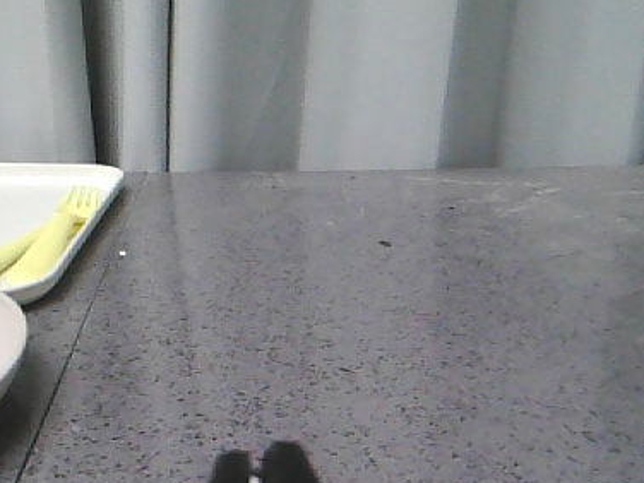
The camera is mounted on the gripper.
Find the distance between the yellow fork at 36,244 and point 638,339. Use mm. about 322 millimeters
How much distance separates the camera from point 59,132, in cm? about 68.2 centimeters
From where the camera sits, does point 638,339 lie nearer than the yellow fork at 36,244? yes
